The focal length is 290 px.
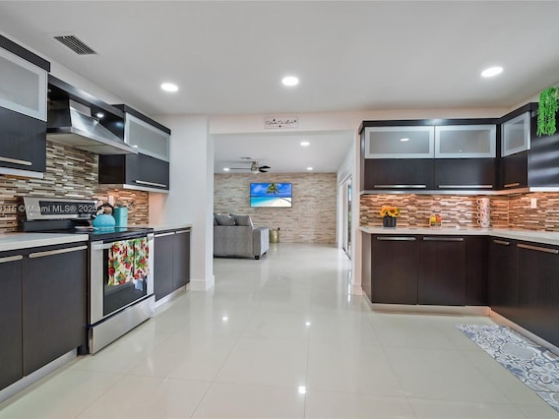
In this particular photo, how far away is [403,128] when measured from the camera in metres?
3.45

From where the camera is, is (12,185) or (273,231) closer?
(12,185)

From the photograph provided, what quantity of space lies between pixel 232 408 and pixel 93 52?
9.53ft

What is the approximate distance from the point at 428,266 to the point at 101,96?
4.04m

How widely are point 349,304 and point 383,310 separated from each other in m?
0.39

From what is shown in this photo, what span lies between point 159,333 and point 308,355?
1.37m

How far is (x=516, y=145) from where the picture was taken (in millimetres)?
3020

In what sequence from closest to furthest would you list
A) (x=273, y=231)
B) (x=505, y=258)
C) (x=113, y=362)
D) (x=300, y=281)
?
(x=113, y=362) < (x=505, y=258) < (x=300, y=281) < (x=273, y=231)

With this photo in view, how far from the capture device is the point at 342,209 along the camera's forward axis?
834 cm

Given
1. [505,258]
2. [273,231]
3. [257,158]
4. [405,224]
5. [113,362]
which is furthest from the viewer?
[273,231]

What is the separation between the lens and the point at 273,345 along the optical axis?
7.81ft

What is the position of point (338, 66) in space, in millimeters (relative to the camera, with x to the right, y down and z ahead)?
(541, -1312, 2620)

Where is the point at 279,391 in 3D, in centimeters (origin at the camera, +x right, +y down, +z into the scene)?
(0, 112, 177)

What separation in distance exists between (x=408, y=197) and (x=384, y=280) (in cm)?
123

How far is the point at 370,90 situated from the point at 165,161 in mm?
2774

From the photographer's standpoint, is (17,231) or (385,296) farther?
(385,296)

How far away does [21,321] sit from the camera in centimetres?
175

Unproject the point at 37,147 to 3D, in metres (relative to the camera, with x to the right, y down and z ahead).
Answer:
(-1.80, -0.47, 2.20)

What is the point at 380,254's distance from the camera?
3.18 m

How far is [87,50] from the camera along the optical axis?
2446 mm

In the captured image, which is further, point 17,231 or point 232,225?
point 232,225

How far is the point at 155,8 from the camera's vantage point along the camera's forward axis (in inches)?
75.4

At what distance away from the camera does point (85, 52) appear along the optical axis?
2476mm
